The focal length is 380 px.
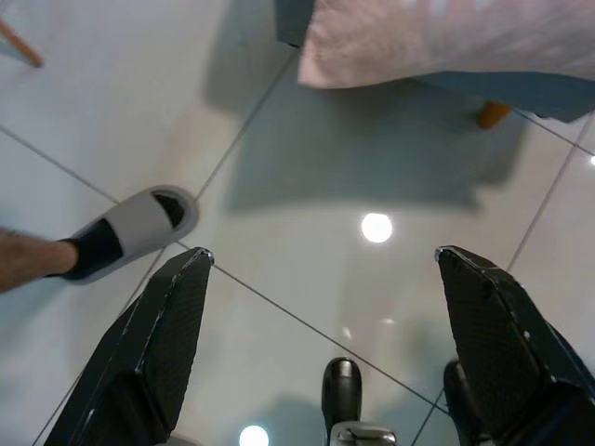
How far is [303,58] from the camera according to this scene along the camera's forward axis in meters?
0.356

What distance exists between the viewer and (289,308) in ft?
2.424

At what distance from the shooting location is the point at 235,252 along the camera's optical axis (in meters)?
0.755

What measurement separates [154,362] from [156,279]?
0.069ft

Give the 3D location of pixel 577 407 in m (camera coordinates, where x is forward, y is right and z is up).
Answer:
(0.066, 0.049, -0.033)

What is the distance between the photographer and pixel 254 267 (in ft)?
2.462

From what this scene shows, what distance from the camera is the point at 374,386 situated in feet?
2.336

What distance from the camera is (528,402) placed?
7.0cm

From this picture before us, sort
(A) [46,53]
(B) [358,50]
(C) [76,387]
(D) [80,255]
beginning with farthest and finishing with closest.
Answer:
(A) [46,53]
(D) [80,255]
(B) [358,50]
(C) [76,387]

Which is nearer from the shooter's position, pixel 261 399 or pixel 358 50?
pixel 358 50

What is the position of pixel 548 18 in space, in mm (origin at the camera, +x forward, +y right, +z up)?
(294, 194, 157)

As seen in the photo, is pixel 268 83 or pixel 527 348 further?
pixel 268 83

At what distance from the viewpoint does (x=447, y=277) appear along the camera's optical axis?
0.107 m

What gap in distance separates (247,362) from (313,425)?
168 millimetres

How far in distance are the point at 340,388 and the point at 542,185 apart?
571mm

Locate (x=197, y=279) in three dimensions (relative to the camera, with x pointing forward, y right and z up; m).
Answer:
(0.098, -0.026, -0.015)

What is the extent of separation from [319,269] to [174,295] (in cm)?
67.3

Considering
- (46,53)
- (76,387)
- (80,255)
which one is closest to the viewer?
(76,387)

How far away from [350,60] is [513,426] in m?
0.323

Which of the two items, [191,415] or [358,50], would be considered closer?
[358,50]

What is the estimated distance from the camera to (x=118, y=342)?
0.070m

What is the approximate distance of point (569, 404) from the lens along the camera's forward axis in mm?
65

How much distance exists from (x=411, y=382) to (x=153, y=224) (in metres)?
0.576
